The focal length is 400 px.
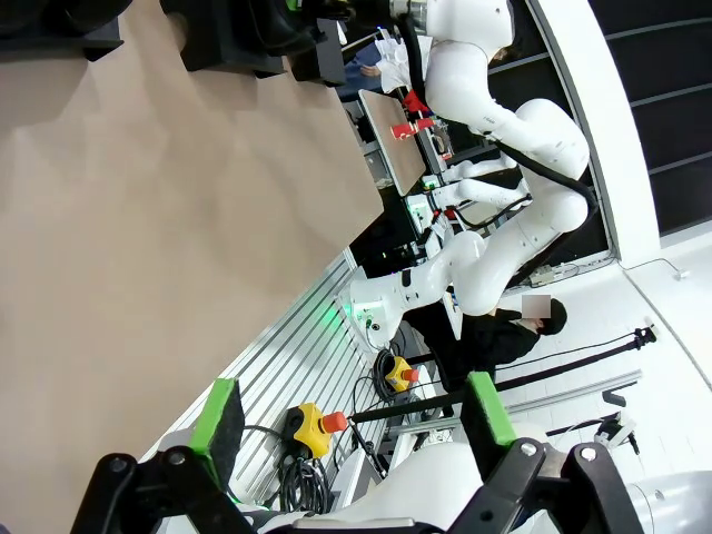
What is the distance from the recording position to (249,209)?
57.5 cm

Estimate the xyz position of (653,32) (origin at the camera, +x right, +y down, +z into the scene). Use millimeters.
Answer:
(3045, -2453, 2738)

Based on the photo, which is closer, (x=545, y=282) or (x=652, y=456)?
(x=652, y=456)

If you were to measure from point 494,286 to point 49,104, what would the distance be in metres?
0.889

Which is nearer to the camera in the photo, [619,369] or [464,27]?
[464,27]

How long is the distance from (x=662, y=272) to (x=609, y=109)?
5.459 feet

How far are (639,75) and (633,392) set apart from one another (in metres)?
3.104

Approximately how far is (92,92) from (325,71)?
66.2cm

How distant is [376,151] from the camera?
2.212 meters

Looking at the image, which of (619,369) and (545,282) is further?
(545,282)

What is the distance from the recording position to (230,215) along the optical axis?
0.530 m

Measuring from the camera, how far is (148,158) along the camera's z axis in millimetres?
409

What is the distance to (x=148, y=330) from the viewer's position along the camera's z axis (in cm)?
35.4

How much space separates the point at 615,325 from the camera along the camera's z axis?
9.122ft

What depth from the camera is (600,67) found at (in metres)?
3.101

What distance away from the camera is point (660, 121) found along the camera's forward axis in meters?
3.040

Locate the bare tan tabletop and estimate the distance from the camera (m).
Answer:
(145,244), 0.379 m

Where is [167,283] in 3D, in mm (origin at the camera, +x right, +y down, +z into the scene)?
(-198, 11, 394)
